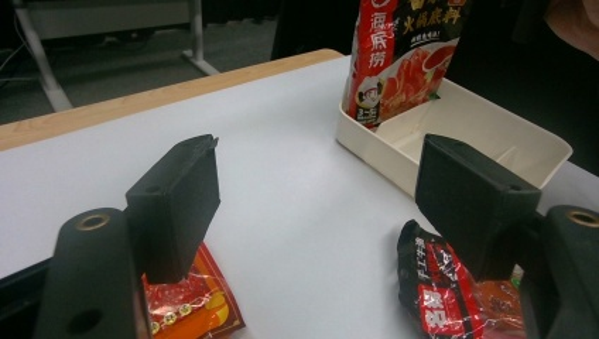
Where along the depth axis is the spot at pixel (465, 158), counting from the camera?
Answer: 87 millimeters.
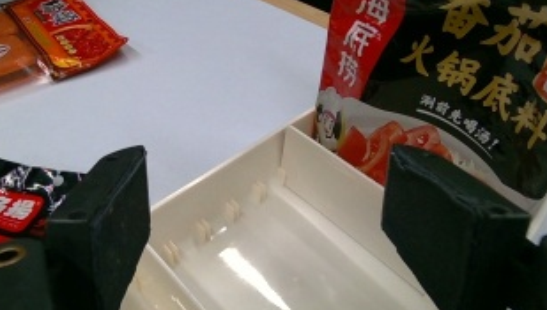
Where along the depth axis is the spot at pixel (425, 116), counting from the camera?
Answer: 203 millimeters.
